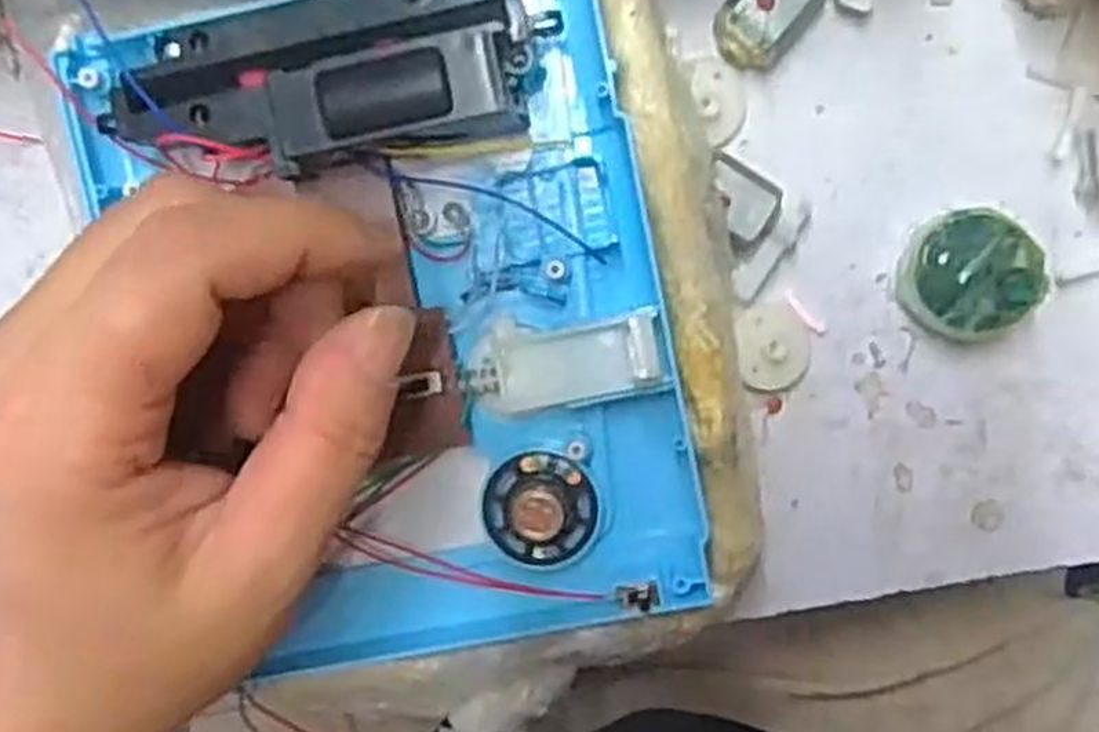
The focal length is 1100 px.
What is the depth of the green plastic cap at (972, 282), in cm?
28.8
